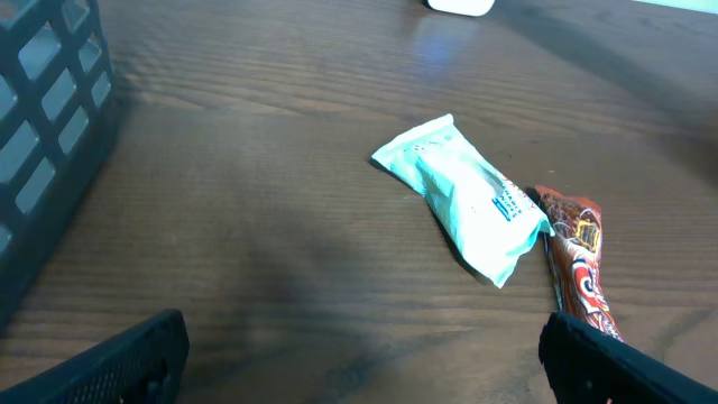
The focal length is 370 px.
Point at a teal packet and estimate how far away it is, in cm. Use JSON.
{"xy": [489, 214], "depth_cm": 22.9}
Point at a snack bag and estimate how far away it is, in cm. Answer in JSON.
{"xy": [574, 212], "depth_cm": 25.4}
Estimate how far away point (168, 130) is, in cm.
25.7
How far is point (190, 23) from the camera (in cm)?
33.5
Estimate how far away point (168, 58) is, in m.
0.300
